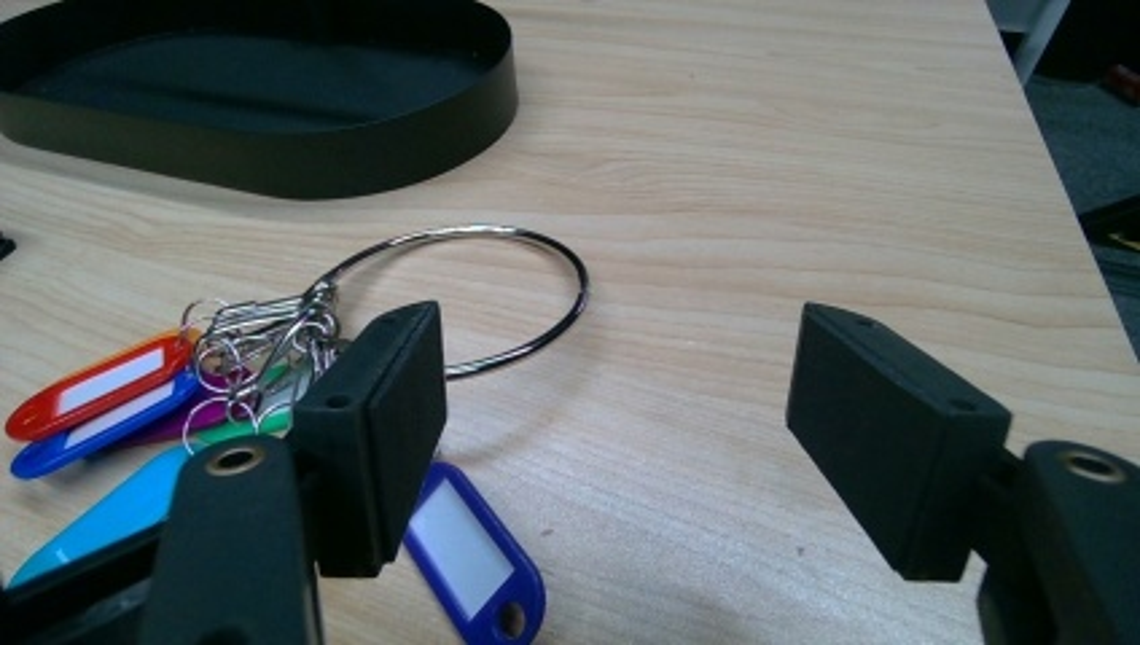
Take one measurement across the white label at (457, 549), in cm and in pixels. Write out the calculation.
Physical size ≈ 1.3 cm
Edges: (435, 566), (482, 530)
Apparent size = sqrt((482 - 435)^2 + (566 - 530)^2) = 59 px
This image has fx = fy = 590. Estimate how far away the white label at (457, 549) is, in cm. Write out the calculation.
Depth = focal length * physical size / apparent size = 590 * 1.3 / 59 = 13.0 cm
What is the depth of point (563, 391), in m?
0.17
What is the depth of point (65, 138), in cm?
26.4
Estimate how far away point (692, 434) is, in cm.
15.5
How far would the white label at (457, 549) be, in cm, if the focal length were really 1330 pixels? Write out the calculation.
Depth = focal length * physical size / apparent size = 1330 * 1.3 / 59 = 29.3 cm
